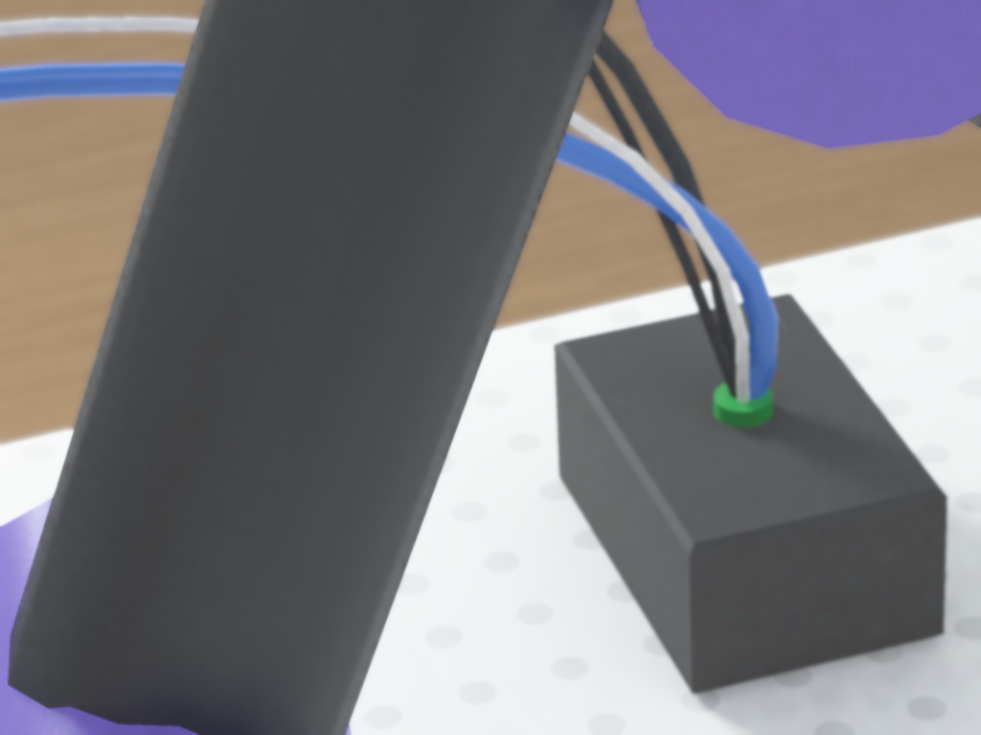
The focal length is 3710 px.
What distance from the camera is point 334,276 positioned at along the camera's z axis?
2.058 feet

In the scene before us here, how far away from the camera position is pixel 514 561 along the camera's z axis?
3.312 feet

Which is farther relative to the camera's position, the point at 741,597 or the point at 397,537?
the point at 741,597

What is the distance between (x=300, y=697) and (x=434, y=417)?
61mm

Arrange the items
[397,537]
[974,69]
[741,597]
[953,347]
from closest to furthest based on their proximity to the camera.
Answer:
1. [974,69]
2. [397,537]
3. [741,597]
4. [953,347]

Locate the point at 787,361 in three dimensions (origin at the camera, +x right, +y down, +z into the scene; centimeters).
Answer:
(8.0, -0.2, 100.0)

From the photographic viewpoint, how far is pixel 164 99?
257.0 cm

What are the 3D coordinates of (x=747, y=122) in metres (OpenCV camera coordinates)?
(0.043, -0.041, 0.622)

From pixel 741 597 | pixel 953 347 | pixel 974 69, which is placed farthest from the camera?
pixel 953 347

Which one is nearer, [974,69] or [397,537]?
[974,69]

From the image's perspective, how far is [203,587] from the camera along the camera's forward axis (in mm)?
659

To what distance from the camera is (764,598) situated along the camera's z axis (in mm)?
945

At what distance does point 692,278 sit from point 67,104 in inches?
65.09

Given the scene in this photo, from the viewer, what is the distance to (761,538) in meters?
0.934

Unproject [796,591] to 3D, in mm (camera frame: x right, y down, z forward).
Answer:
(78, 57, 947)

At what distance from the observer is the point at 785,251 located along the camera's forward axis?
236.3 centimetres

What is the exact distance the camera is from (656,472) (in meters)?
0.958

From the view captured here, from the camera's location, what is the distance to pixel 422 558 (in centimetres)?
101.3

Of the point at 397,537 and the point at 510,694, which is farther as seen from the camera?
the point at 510,694

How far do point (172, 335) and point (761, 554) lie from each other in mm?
323

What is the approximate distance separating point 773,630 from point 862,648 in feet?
0.091

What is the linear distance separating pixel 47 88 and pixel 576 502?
0.228 m

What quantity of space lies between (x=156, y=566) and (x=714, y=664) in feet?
1.038
